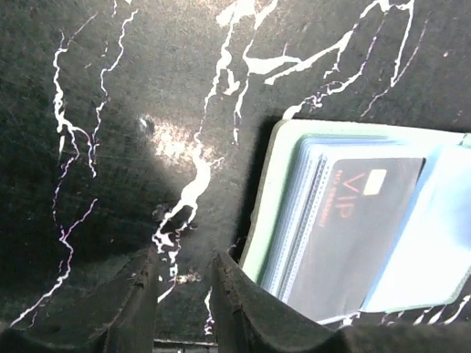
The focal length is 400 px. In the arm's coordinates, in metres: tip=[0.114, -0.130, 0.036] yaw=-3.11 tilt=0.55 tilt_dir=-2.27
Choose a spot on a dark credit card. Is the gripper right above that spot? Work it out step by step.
Dark credit card: pixel (359, 211)
Where the gripper would land: (171, 240)
Offset right in the image ≈ 0.074 m
Offset up in the image ≈ 0.009 m
Image right, in the arm's axes = (cos(yaw), sin(yaw)) = (cos(-3.11), sin(-3.11)) = (-1.000, -0.032)
Image up, in the arm's axes = (-sin(yaw), cos(yaw)) = (0.032, -1.000)
Move = offset right × image right + offset up × image up = 0.074 × (-1.000, -0.032) + 0.009 × (0.032, -1.000) = (-0.074, -0.011) m
Goal = tip + move = (0.114, -0.130) + (-0.074, -0.011) = (0.040, -0.141) m
Distance to move = √((-0.074)² + (-0.011)²) = 0.075 m
Lined up (within 0.02 m)? 0.075 ≥ 0.02, so no
